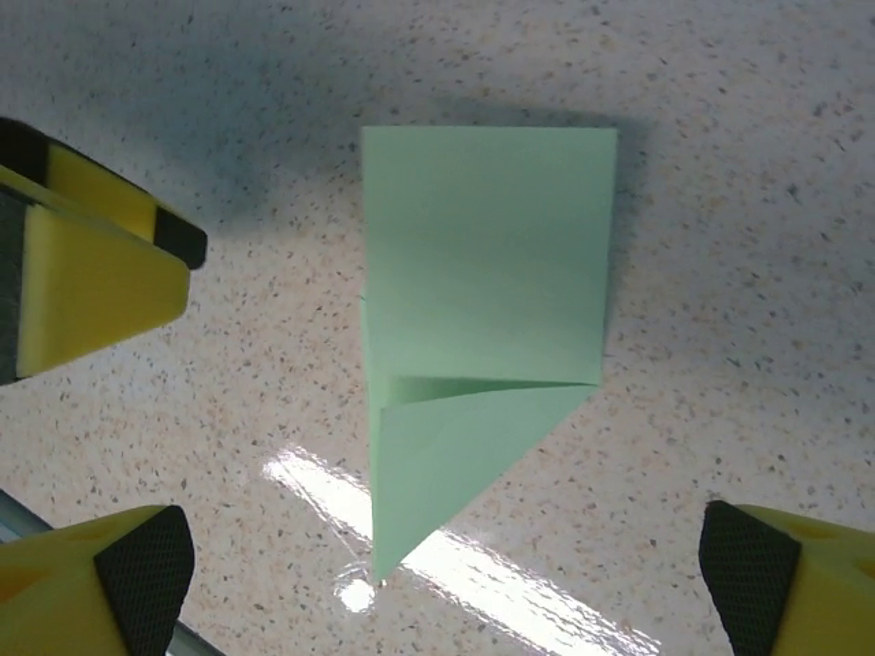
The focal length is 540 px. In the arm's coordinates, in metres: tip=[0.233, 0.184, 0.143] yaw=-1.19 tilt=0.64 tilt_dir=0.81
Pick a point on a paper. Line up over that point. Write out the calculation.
Paper: pixel (466, 345)
Going straight down, the gripper lands at: (545, 451)
Offset right in the picture ≈ -0.029 m
Offset up in the picture ≈ 0.044 m
Picture right, in the arm's axes = (cos(yaw), sin(yaw)) = (cos(-1.19), sin(-1.19)) = (0.372, -0.928)
Picture up, in the arm's axes = (-sin(yaw), cos(yaw)) = (0.928, 0.372)
Move = offset right * picture right + offset up * picture up = -0.029 * (0.372, -0.928) + 0.044 * (0.928, 0.372) = (0.030, 0.043) m
Goal = tip + move = (0.233, 0.184) + (0.030, 0.043) = (0.263, 0.227) m
Length of the move = sqrt(0.030^2 + 0.043^2) = 0.052 m
Already lined up (within 0.02 m)? 0.052 >= 0.02, so no
